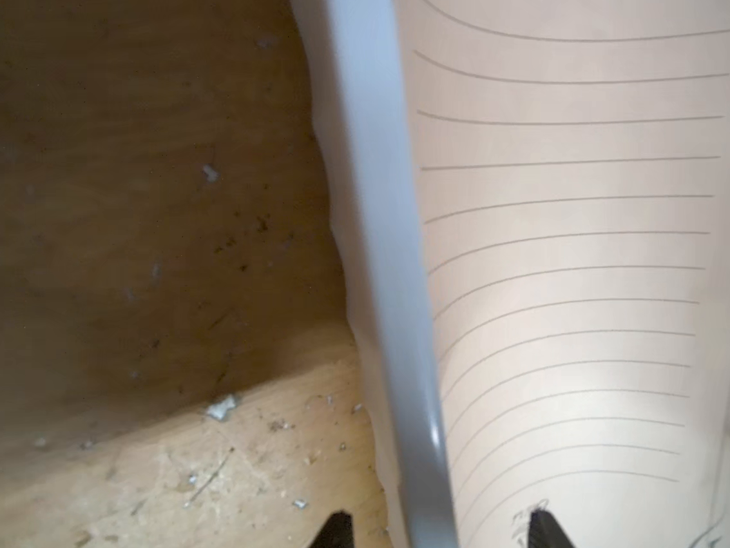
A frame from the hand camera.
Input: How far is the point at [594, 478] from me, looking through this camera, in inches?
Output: Estimated at 6.3 inches.
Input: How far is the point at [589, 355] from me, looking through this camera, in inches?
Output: Estimated at 5.9 inches.
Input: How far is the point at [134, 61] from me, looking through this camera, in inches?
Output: Estimated at 3.9 inches.
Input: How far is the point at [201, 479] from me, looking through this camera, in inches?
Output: Estimated at 4.7 inches.
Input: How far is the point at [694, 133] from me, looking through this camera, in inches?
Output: Estimated at 5.1 inches.
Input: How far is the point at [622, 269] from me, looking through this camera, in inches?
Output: Estimated at 5.6 inches.
